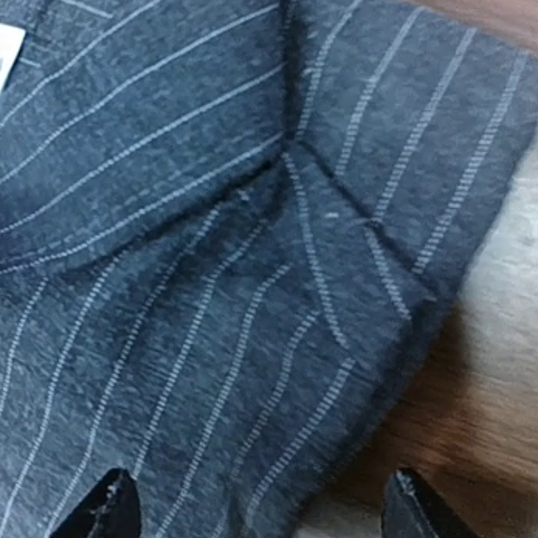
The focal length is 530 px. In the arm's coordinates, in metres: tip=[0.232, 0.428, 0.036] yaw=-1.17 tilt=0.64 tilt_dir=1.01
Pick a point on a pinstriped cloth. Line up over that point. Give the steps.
Pinstriped cloth: pixel (216, 213)
Going straight down, the gripper lands at: (274, 486)
Error right in the image ≈ -0.007 m
Error up in the image ≈ 0.056 m
Image right, in the arm's axes = (cos(yaw), sin(yaw)) = (cos(-1.17), sin(-1.17)) = (0.390, -0.921)
Image up, in the arm's axes = (-sin(yaw), cos(yaw)) = (0.921, 0.390)
Move = error right · image right + error up · image up = -0.007 · (0.390, -0.921) + 0.056 · (0.921, 0.390) = (0.049, 0.028) m
Target = tip + move = (0.232, 0.428) + (0.049, 0.028) = (0.281, 0.456) m
Length of the move = √(0.049² + 0.028²) = 0.056 m
Lined up to begin with (within 0.02 m)? 0.056 ≥ 0.02, so no
